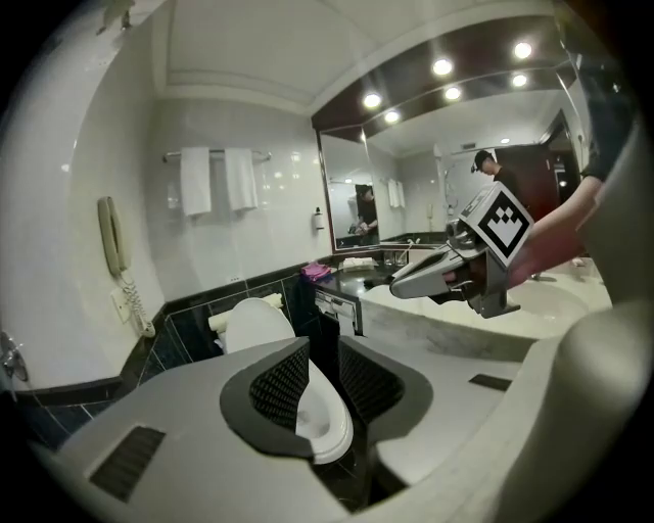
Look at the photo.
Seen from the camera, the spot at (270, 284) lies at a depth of 94.0 centimeters.
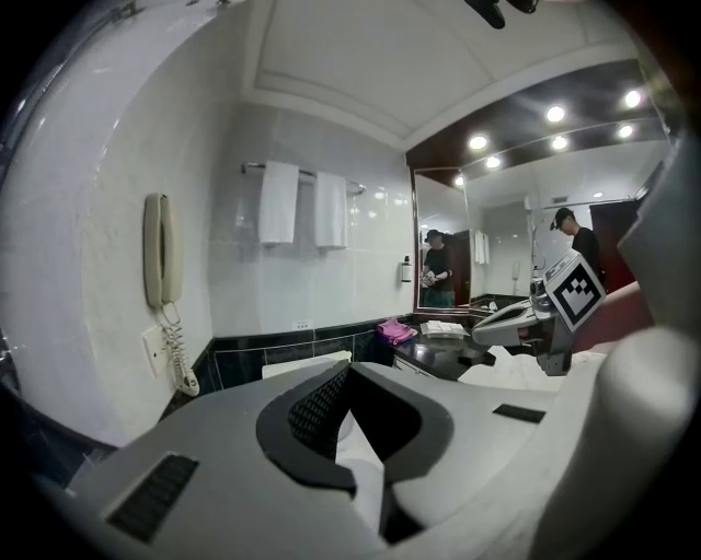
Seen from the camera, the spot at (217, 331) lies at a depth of 57.6 centimeters.
